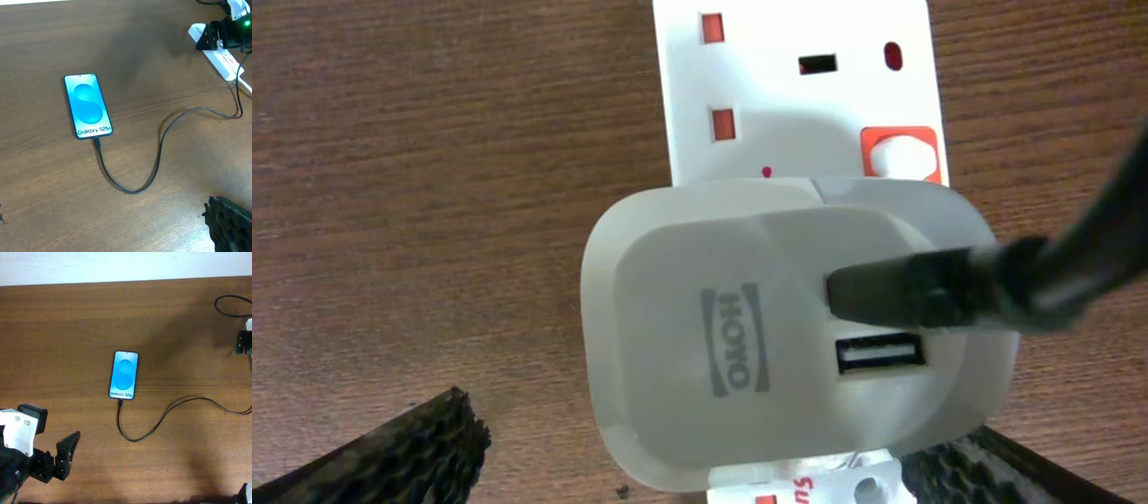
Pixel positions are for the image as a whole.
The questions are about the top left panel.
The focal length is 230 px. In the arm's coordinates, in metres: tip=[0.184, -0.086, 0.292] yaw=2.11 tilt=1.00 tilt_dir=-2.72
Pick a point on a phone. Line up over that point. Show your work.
Phone: at (86, 105)
Going straight down, the gripper lands at: (67, 246)
Error right in the image ~ 0.014 m
Error up in the image ~ 0.265 m
Image right, in the arm's axes = (cos(yaw), sin(yaw)) = (cos(2.11), sin(2.11)) = (-0.513, 0.858)
Image up, in the arm's axes = (-sin(yaw), cos(yaw)) = (-0.858, -0.513)
Move = error right * image right + error up * image up = 0.014 * (-0.513, 0.858) + 0.265 * (-0.858, -0.513) = (-0.235, -0.124) m
Goal = tip + move = (0.184, -0.086) + (-0.235, -0.124) = (-0.051, -0.210) m
Distance to move = sqrt((-0.235)**2 + (-0.124)**2) = 0.266 m
Already lined up (within 0.02 m)? 0.266 >= 0.02, so no
